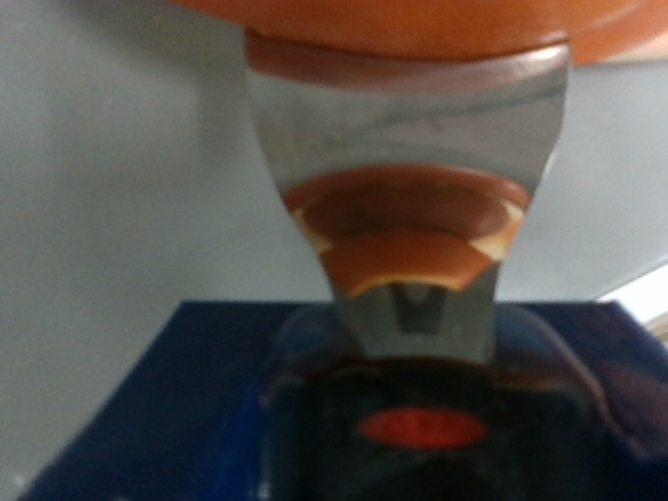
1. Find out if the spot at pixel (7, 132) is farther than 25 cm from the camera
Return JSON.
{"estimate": false}
